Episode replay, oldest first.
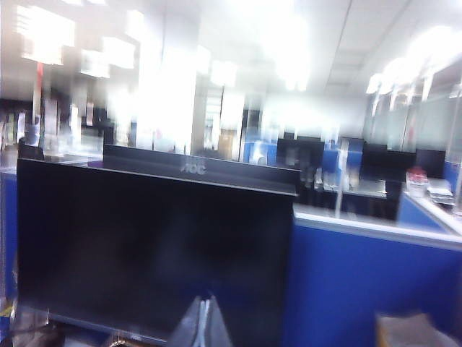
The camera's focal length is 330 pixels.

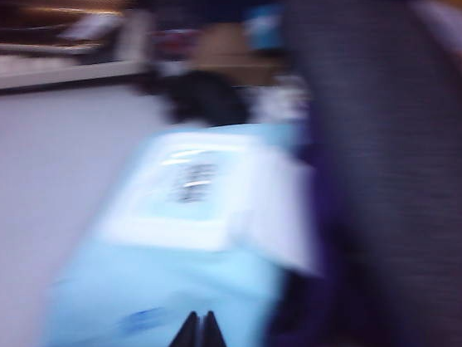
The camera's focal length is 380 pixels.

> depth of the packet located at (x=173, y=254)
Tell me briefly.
Looks like 0.6 ft.
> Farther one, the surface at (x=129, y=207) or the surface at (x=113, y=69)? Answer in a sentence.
The more distant is the surface at (x=113, y=69).
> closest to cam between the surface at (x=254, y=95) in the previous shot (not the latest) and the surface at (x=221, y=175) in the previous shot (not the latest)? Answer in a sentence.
It's the surface at (x=221, y=175) in the previous shot (not the latest).
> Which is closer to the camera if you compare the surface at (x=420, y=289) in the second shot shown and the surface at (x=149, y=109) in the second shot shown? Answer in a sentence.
It's the surface at (x=420, y=289) in the second shot shown.
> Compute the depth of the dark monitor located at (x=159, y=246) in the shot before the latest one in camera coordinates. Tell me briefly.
Depth: 2.2 ft.
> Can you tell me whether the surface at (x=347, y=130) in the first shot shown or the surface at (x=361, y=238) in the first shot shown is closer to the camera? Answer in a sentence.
It's the surface at (x=361, y=238) in the first shot shown.
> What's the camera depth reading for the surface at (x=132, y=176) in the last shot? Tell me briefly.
About 0.8 ft.
